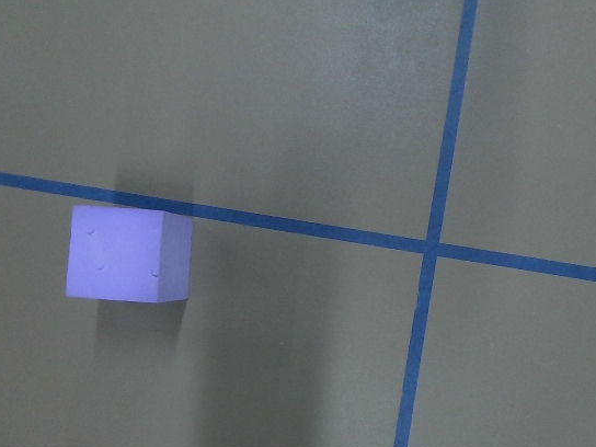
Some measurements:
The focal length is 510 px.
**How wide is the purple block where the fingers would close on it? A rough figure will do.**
79 mm

